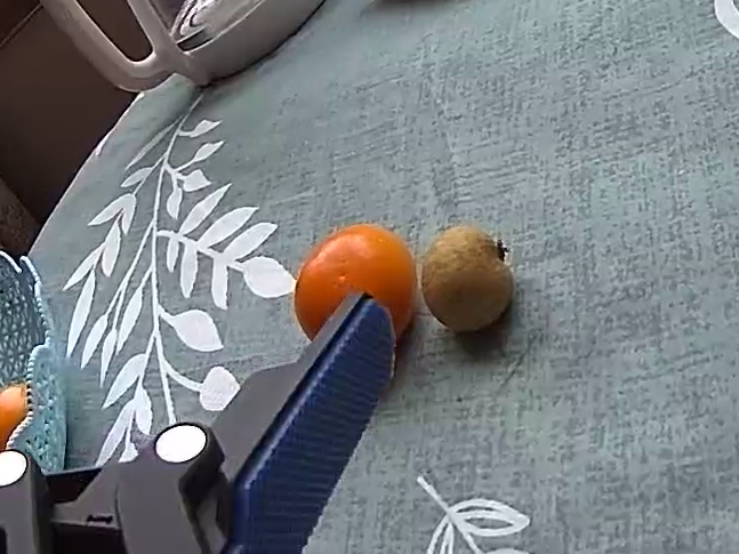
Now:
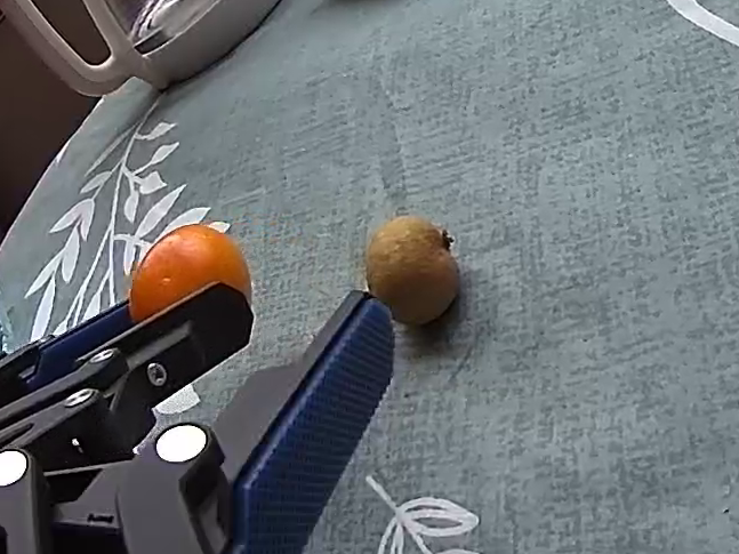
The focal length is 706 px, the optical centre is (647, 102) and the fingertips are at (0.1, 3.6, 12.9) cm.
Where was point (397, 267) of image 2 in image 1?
[453, 275]
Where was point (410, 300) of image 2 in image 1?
[466, 308]
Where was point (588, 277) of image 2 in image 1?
[640, 288]
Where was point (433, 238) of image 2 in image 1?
[489, 247]
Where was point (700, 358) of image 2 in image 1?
out of view
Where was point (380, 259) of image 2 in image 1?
[438, 267]
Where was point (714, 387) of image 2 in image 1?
out of view
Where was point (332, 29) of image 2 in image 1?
[380, 33]
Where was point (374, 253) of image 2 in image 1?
[431, 260]
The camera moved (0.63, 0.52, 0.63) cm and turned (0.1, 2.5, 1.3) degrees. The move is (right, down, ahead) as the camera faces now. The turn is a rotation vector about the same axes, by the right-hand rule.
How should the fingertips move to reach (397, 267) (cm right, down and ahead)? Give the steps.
Match in image 1: (453, 275)
Lens distortion: too large to triangulate
Depth by eye ≈ 17.1 cm
Right of the camera ≈ -6.5 cm
Down from the camera ≈ 4.3 cm
From the fingertips = (right, down, depth) - fingertips = (-6.5, 4.3, 17.1) - (0.1, 3.6, 12.9) = (-6.6, 0.7, 4.2) cm
If I closed now, would that point be between the fingertips? no
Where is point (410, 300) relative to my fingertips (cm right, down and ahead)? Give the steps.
Match in image 1: (466, 308)
Lens distortion: too large to triangulate
Depth by eye ≈ 17.2 cm
Right of the camera ≈ -6.2 cm
Down from the camera ≈ 5.2 cm
From the fingertips = (right, down, depth) - fingertips = (-6.2, 5.2, 17.2) - (0.1, 3.6, 12.9) = (-6.3, 1.6, 4.3) cm
If I closed now, would that point be between the fingertips? no
